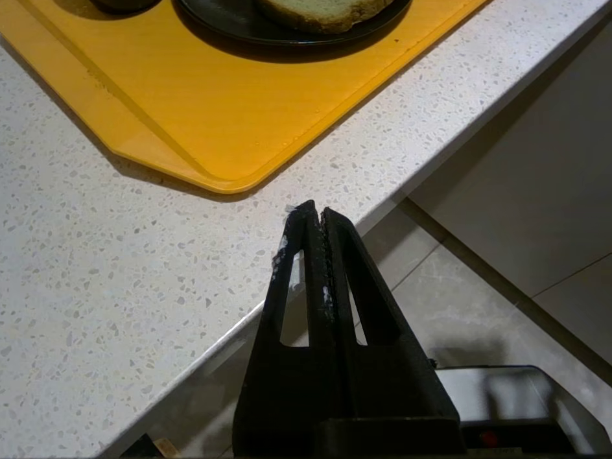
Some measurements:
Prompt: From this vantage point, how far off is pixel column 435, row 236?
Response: around 119.5 cm

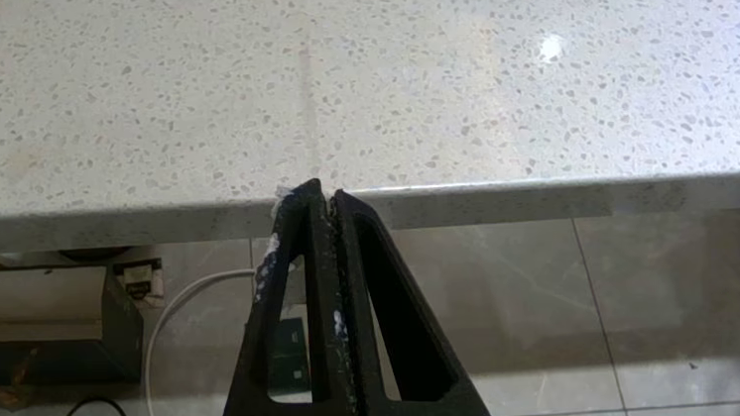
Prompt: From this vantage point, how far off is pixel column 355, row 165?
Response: around 28.5 cm

